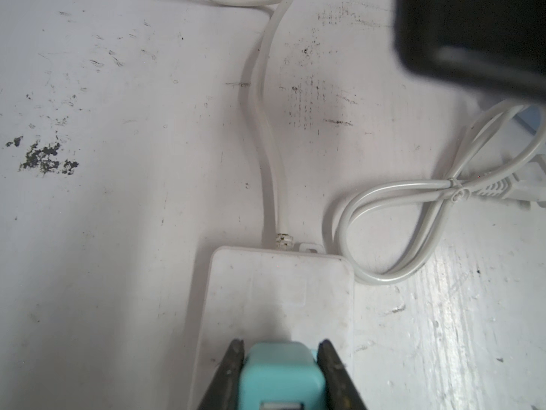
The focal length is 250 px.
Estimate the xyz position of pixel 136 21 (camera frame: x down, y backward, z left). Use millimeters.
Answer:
(-158, -238, 126)

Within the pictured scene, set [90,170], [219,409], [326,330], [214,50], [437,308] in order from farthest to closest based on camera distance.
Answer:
[214,50], [90,170], [437,308], [326,330], [219,409]

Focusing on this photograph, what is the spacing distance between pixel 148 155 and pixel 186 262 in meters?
0.084

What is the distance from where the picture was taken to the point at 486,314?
146mm

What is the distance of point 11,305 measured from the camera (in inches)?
6.77

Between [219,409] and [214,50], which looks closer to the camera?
[219,409]

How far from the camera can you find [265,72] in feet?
0.689

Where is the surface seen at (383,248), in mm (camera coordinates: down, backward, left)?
(26, -161, -72)

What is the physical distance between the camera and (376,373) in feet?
0.467

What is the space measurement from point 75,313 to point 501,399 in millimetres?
257

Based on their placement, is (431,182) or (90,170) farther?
(90,170)

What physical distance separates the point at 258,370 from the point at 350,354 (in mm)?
71

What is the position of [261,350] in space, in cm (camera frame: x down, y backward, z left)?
(4.7, -8.8, 0.4)

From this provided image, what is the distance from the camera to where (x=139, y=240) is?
177 millimetres

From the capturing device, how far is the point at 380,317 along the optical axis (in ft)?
0.493

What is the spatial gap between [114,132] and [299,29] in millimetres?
174

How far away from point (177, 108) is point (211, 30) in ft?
0.257

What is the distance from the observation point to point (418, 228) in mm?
163

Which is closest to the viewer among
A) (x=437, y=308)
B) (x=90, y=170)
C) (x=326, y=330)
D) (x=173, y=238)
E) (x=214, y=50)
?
(x=326, y=330)

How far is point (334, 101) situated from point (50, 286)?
0.235 meters

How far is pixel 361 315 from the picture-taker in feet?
0.498

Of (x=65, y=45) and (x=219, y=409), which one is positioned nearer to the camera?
(x=219, y=409)

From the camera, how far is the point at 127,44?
0.231 meters
